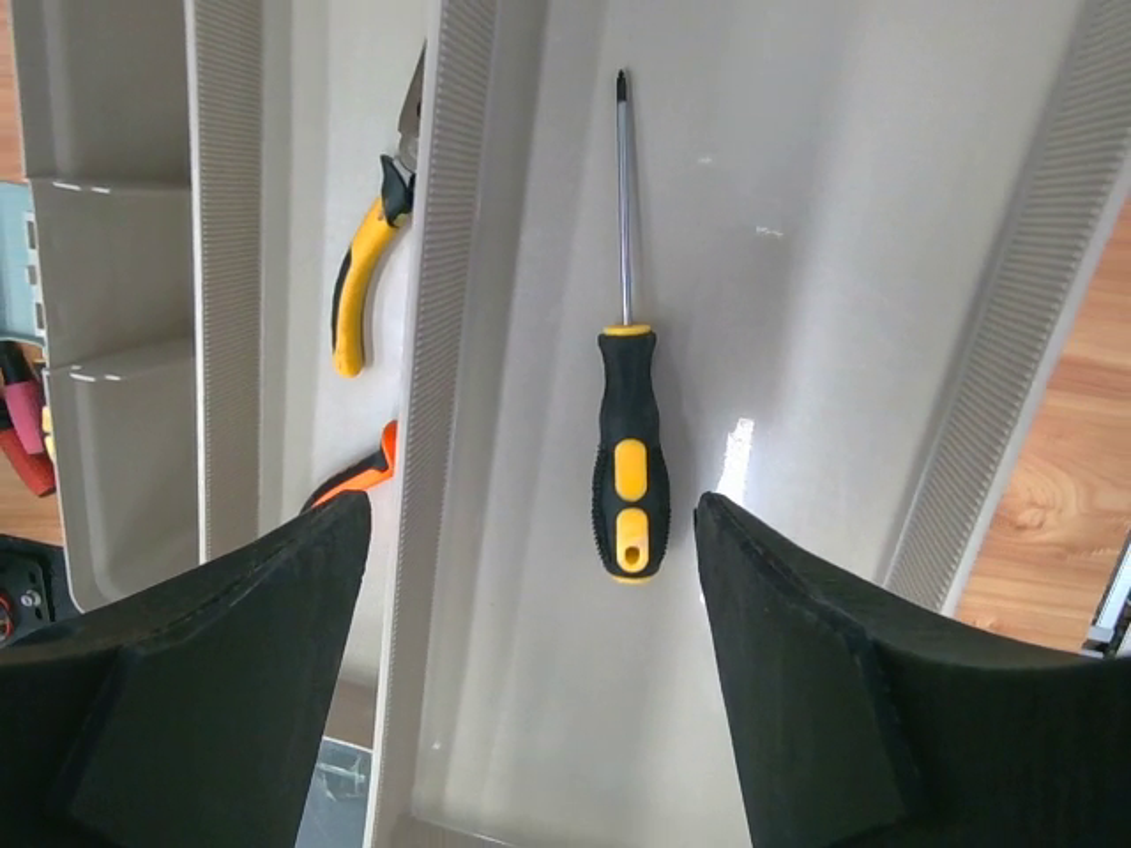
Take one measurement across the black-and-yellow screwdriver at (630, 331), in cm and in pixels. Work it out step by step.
True span ≈ 13.8 cm
Edge pixels: (630, 138), (630, 582)
Span in the image = 582 − 138 = 444 px
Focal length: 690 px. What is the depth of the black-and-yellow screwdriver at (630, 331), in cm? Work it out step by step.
Distance from the camera = focal length × true span / span in the image = 690 × 13.8 / 444 = 21.4 cm
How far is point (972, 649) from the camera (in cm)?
6.7
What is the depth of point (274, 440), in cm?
33.9
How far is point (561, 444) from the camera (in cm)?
23.9
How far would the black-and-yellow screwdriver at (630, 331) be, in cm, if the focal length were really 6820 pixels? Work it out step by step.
Distance from the camera = focal length × true span / span in the image = 6820 × 13.8 / 444 = 212.0 cm
